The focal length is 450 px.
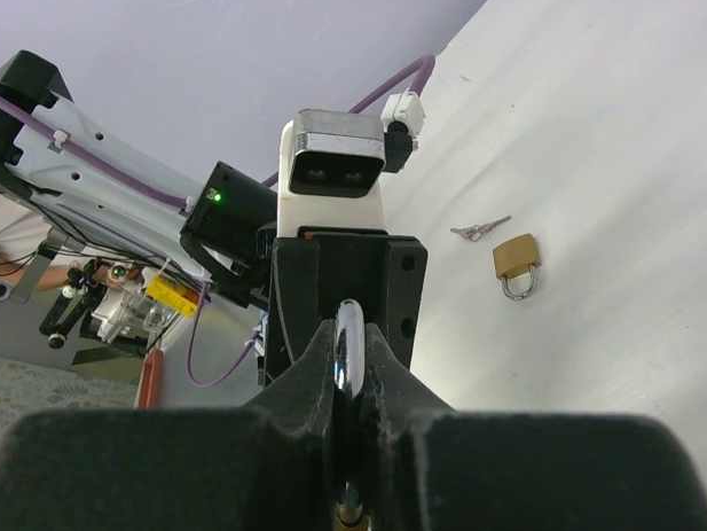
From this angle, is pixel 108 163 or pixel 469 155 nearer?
pixel 108 163

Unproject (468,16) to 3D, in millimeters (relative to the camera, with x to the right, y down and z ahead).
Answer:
(191, -414, 750)

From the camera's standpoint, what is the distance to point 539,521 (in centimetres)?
2.9

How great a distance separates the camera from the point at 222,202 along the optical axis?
0.942ft

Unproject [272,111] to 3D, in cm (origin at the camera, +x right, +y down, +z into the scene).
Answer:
(-14.1, -26.6, 78.2)

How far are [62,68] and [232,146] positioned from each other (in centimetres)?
27.4

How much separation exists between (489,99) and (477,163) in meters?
0.10

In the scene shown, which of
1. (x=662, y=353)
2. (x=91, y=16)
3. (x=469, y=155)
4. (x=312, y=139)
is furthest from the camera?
(x=91, y=16)

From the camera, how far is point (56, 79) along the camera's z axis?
0.33 metres

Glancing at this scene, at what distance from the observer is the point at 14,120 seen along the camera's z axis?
30.5 cm

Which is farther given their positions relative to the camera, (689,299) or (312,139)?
(689,299)

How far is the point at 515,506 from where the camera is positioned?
0.03 metres

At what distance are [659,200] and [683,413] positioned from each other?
15.7 centimetres

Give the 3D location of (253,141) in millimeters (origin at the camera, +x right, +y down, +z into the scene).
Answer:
(-179, -222, 807)

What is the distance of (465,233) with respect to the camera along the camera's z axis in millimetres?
463

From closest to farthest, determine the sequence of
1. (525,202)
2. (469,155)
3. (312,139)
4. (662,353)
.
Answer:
(312,139) → (662,353) → (525,202) → (469,155)

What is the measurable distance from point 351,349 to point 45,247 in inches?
36.20

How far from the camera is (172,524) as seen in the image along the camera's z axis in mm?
29

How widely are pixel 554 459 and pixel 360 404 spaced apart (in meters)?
0.05

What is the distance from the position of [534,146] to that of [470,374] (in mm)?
242

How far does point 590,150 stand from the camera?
15.70 inches

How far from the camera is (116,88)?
0.72 meters

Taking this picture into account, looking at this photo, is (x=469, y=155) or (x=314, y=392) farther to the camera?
(x=469, y=155)
